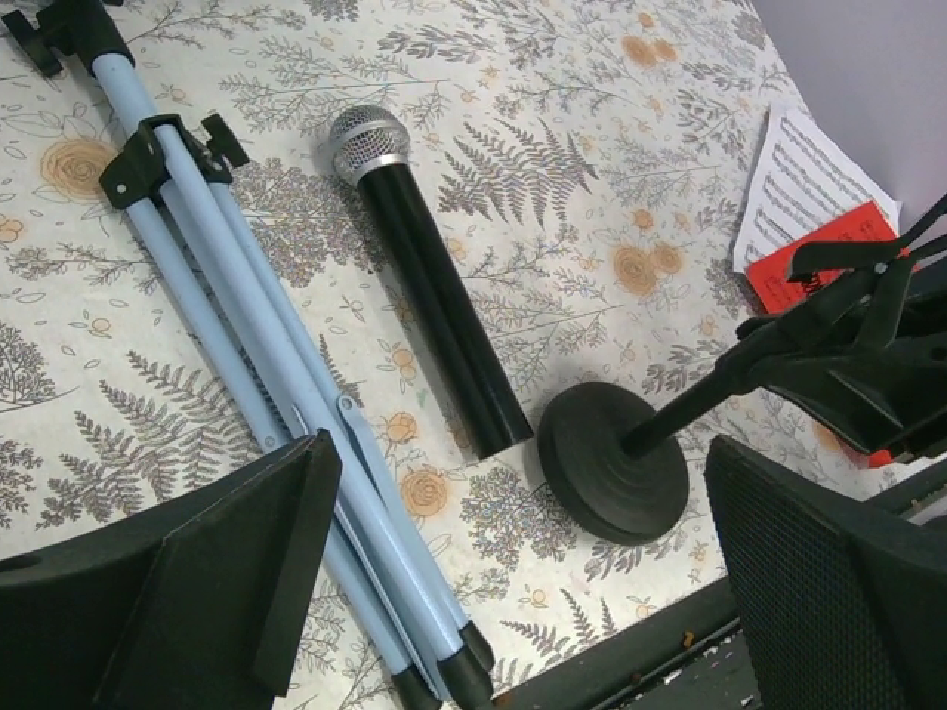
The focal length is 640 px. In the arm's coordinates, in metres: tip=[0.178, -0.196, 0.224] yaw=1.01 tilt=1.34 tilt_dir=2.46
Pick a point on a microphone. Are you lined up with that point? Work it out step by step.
Microphone: pixel (369, 139)
Spot straight below the gripper: (328, 556)
Offset right in the picture ≈ -0.018 m, ignoring height (the point only appears right of the landing spot because of the viewpoint)
Offset up in the picture ≈ 0.231 m
Picture right, in the arm's axes = (cos(yaw), sin(yaw)) = (cos(1.01), sin(1.01)) = (0.532, 0.847)
Picture up, in the arm's axes = (-sin(yaw), cos(yaw)) = (-0.847, 0.532)
Move = offset right × picture right + offset up × picture up = -0.018 × (0.532, 0.847) + 0.231 × (-0.847, 0.532) = (-0.205, 0.108) m
New position = tip + move = (0.178, -0.196) + (-0.205, 0.108) = (-0.027, -0.088) m
Distance to move = √((-0.205)² + 0.108²) = 0.232 m
Lined up (within 0.02 m)? 0.232 ≥ 0.02, so no
